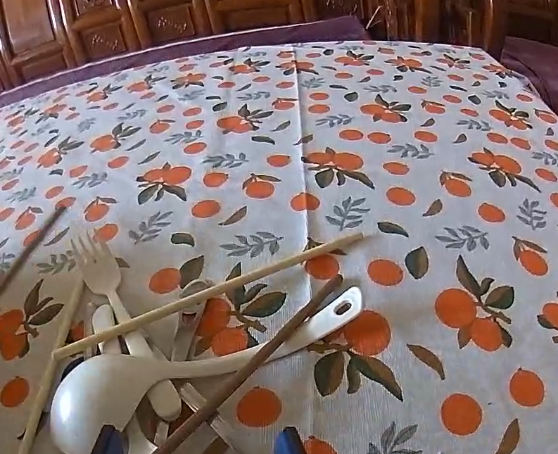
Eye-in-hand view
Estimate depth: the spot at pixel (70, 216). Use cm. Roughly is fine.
33cm
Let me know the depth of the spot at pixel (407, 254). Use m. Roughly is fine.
0.26m
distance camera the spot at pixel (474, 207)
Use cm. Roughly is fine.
29cm
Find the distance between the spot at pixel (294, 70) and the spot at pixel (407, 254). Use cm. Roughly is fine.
35cm
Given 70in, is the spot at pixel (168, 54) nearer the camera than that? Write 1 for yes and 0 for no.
1
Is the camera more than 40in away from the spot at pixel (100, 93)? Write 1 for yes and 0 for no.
0
